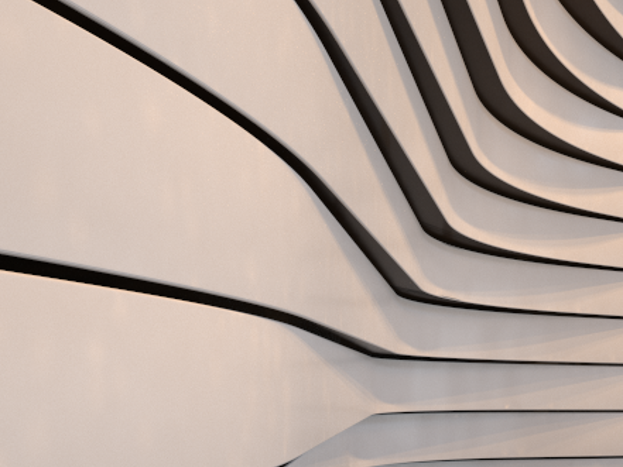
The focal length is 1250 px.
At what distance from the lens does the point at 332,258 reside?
1878 millimetres

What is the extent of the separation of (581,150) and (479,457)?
1154 mm

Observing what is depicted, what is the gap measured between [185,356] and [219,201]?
16cm

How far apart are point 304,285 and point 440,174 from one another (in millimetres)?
1660

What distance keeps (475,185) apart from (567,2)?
0.62 metres

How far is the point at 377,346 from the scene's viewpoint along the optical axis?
2.85 metres

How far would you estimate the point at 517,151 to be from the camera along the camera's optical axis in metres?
3.99

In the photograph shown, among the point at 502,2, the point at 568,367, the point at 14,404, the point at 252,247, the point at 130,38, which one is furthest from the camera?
the point at 568,367

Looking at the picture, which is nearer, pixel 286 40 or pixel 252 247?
pixel 252 247

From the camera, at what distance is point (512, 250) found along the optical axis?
4.15 m

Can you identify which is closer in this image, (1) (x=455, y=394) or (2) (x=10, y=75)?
(2) (x=10, y=75)

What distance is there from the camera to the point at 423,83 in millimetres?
2667

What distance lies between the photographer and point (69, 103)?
899 millimetres

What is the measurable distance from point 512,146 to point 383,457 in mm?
1091

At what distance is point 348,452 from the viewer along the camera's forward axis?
361 cm

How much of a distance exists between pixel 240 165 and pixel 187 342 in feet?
0.74

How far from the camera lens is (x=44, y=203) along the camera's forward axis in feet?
2.82

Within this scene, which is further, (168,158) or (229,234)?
(229,234)

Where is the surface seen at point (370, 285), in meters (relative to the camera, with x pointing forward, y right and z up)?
(2.61, 0.12, -0.11)

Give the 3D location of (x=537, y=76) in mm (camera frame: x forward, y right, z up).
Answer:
(3889, 695, 477)

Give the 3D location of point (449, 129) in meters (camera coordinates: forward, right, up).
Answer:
(3.12, 0.34, 0.25)

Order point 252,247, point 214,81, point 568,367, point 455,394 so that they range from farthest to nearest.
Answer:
point 568,367 → point 455,394 → point 252,247 → point 214,81

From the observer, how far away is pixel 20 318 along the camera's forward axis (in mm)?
825
